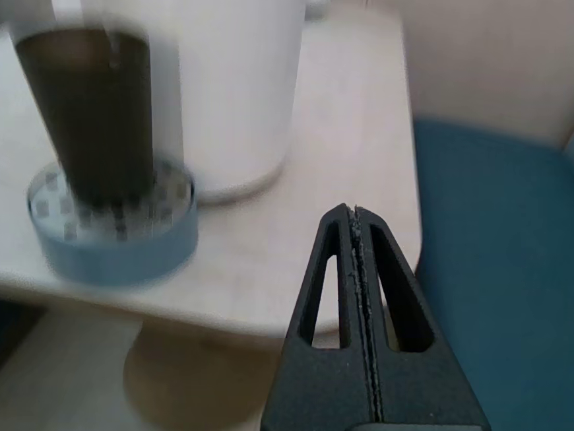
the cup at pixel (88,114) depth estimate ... 10.4 in
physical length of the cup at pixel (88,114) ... 4.9 in
